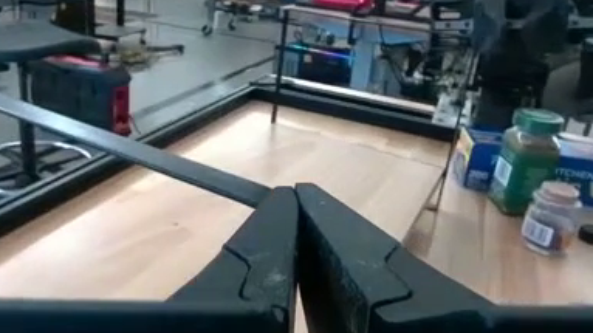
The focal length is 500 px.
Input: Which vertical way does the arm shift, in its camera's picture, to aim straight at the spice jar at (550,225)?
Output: Down.
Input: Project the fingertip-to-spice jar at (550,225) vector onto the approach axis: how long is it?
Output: 29.3 cm.
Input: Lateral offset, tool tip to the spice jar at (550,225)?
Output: Right: 25.9 cm.
